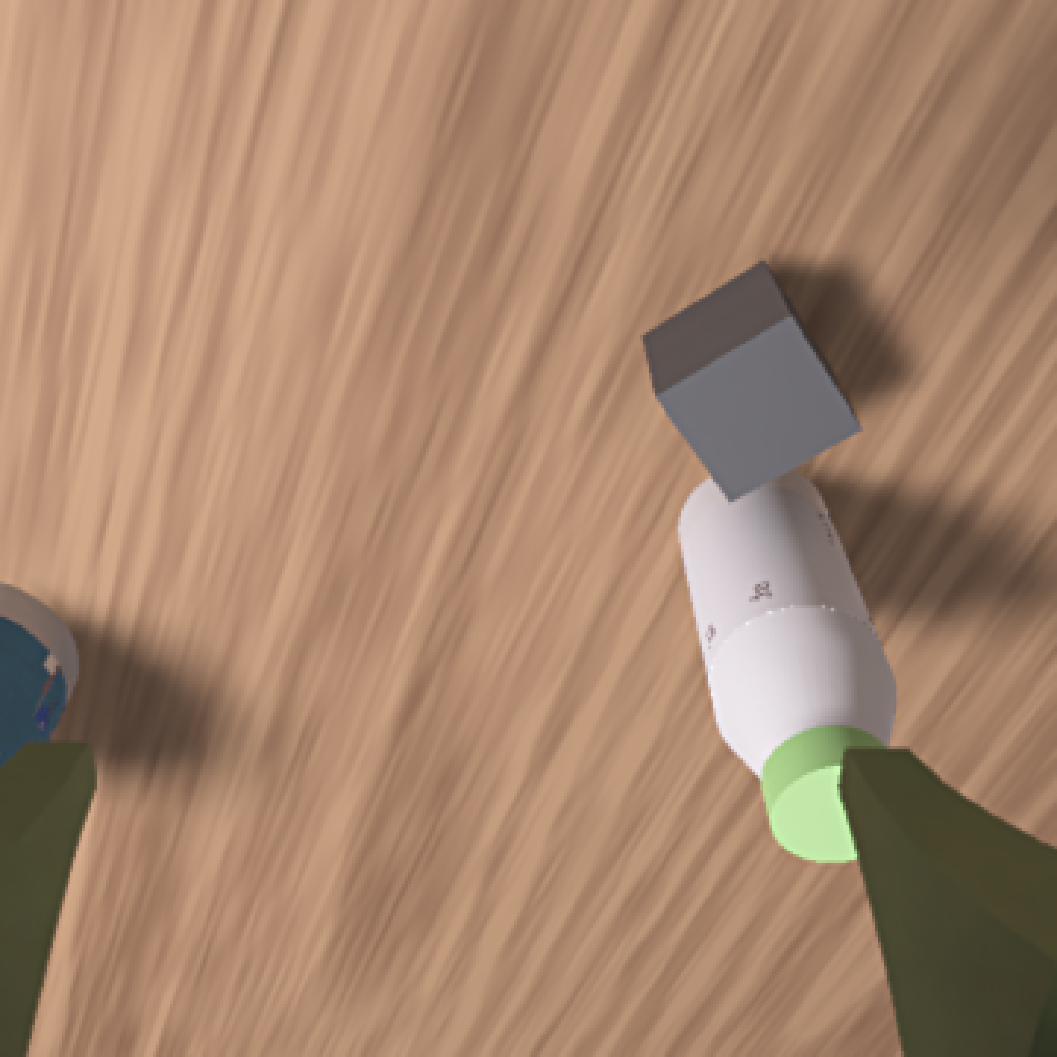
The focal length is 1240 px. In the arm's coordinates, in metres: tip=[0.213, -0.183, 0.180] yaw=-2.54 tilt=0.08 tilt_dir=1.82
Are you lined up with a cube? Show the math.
Cube: pixel (747, 383)
Going straight down, the gripper lands at: (495, 144)
Offset right in the picture ≈ 0.064 m
Offset up in the picture ≈ -0.048 m
Picture right, in the arm's axes = (cos(yaw), sin(yaw)) = (cos(-2.54), sin(-2.54)) = (-0.824, -0.566)
Picture up, in the arm's axes = (-sin(yaw), cos(yaw)) = (0.566, -0.824)
Move = offset right * picture right + offset up * picture up = 0.064 * (-0.824, -0.566) + (-0.048) * (0.566, -0.824) = (-0.080, 0.003) m
New position = tip + move = (0.213, -0.183) + (-0.080, 0.003) = (0.133, -0.180) m
Length of the move = sqrt((-0.080)^2 + 0.003^2) = 0.080 m
Lined up (within 0.02 m)? 0.080 >= 0.02, so no
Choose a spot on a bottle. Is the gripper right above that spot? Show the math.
Bottle: pixel (788, 650)
Going straight down, the gripper lands at: (495, 144)
Offset right in the picture ≈ 0.072 m
Offset up in the picture ≈ -0.094 m
Picture right, in the arm's axes = (cos(yaw), sin(yaw)) = (cos(-2.54), sin(-2.54)) = (-0.824, -0.566)
Picture up, in the arm's axes = (-sin(yaw), cos(yaw)) = (0.566, -0.824)
Move = offset right * picture right + offset up * picture up = 0.072 * (-0.824, -0.566) + (-0.094) * (0.566, -0.824) = (-0.113, 0.037) m
New position = tip + move = (0.213, -0.183) + (-0.113, 0.037) = (0.100, -0.146) m
Length of the move = sqrt((-0.113)^2 + 0.037^2) = 0.119 m
Lined up (within 0.02 m)? 0.119 >= 0.02, so no
